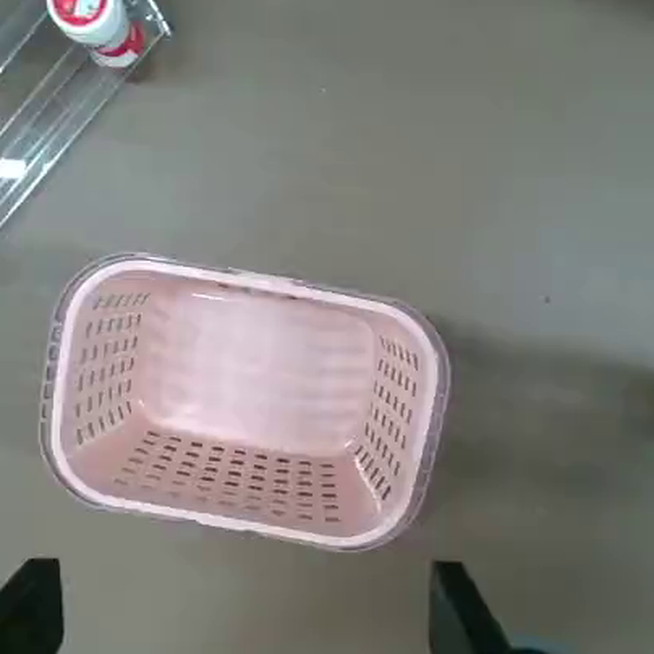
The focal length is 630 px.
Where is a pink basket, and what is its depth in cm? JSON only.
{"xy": [224, 399], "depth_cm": 64.6}
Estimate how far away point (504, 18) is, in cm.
58.9
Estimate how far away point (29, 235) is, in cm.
62.8
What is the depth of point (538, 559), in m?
0.675
